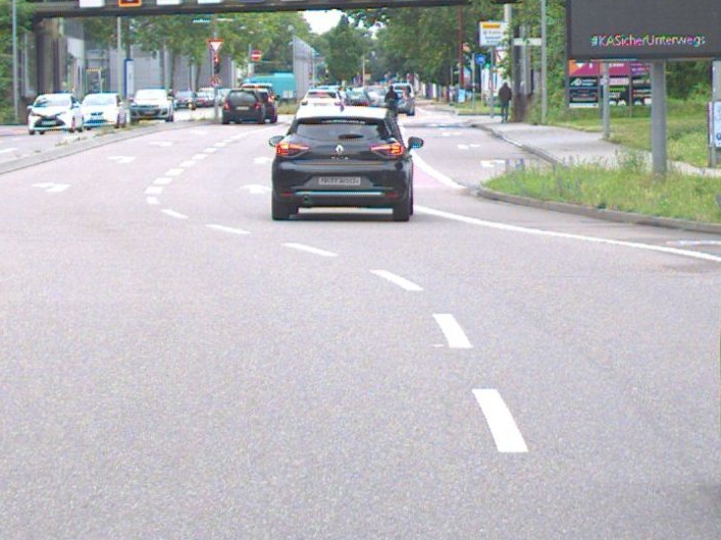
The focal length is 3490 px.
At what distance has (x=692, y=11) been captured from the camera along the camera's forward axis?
5102cm

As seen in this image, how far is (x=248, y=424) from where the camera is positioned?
1553 cm

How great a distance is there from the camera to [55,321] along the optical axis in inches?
875

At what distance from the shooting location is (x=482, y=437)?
14995mm

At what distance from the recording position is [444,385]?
1749 centimetres

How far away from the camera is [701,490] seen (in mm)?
13065
